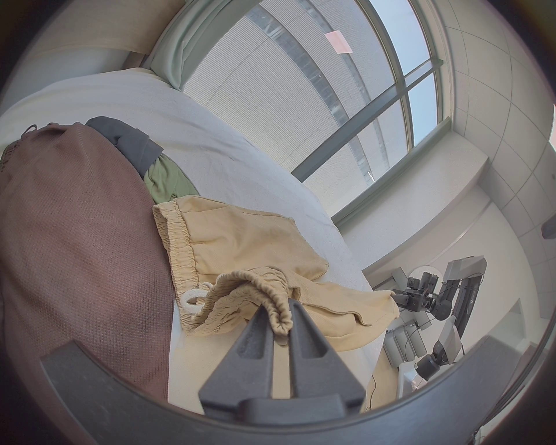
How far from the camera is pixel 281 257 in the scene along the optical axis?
321 millimetres

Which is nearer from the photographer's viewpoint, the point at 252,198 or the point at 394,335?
the point at 252,198

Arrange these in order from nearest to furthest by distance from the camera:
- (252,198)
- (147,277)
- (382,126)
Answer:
(147,277) < (252,198) < (382,126)

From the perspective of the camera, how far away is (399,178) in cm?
168.6

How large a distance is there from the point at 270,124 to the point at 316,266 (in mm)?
1152

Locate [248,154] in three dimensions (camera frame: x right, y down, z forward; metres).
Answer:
(-0.154, -0.365, 0.745)

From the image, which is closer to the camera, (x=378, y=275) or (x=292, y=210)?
(x=292, y=210)

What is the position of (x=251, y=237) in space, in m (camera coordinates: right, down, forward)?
(-0.048, 0.027, 0.271)

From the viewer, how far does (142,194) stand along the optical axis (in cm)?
15.3

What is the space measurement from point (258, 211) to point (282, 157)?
1150 millimetres

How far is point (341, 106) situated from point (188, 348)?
1693mm

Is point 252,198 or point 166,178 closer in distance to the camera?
point 166,178

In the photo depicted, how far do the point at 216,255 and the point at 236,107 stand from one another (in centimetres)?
114.7

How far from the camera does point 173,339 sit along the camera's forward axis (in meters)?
0.102

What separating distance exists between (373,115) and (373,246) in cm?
156.9

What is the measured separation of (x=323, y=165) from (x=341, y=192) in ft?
1.924

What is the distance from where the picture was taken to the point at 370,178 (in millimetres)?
1827

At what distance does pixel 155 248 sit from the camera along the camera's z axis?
0.453 ft

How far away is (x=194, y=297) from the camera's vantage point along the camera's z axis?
5.28 inches

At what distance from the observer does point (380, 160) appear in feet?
5.367

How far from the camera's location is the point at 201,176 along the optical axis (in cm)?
31.7

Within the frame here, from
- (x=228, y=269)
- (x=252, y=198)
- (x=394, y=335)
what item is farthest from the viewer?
(x=394, y=335)

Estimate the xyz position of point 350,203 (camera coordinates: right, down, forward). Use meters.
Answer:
(1.000, -0.271, 1.923)
